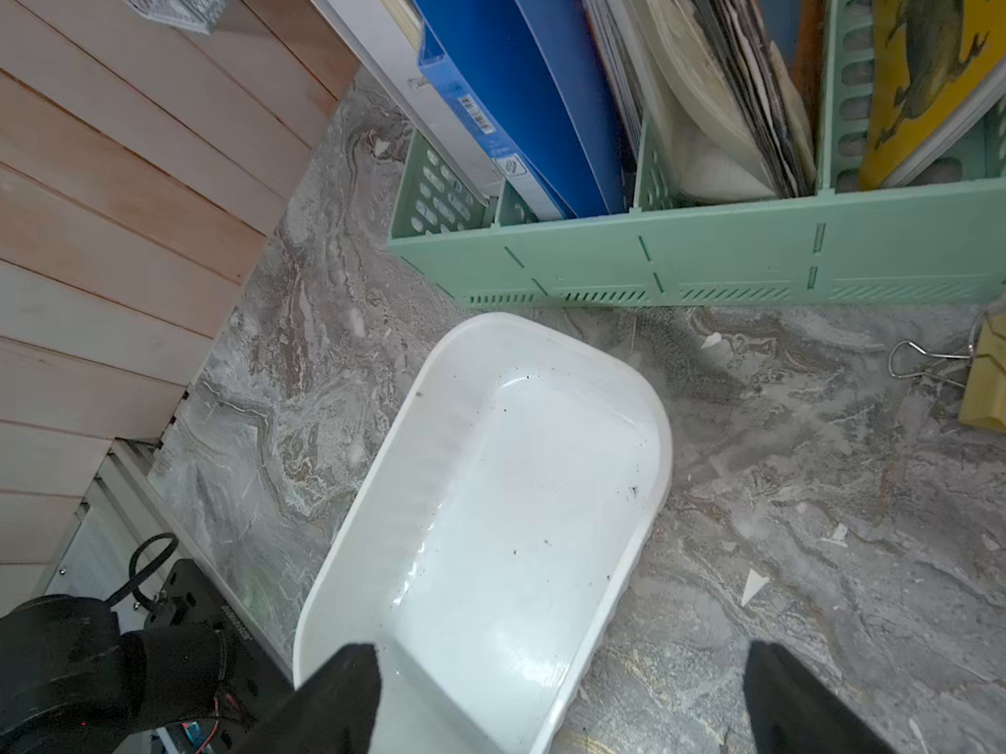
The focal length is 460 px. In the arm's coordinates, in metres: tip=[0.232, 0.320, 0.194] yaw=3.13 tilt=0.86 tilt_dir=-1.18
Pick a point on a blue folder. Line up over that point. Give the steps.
Blue folder: pixel (502, 88)
Going straight down, the gripper lands at: (701, 603)
Offset right in the picture ≈ -0.043 m
Offset up in the picture ≈ 0.195 m
Picture right, in the arm's axes = (cos(yaw), sin(yaw)) = (cos(3.13), sin(3.13)) = (-1.000, 0.012)
Picture up, in the arm's axes = (-sin(yaw), cos(yaw)) = (-0.012, -1.000)
Move = offset right × picture right + offset up × picture up = -0.043 × (-1.000, 0.012) + 0.195 × (-0.012, -1.000) = (0.041, -0.196) m
New position = tip + move = (0.232, 0.320) + (0.041, -0.196) = (0.273, 0.124) m
Distance to move = √(0.041² + (-0.196)²) = 0.200 m
Lined up to begin with (within 0.02 m)? 0.200 ≥ 0.02, so no
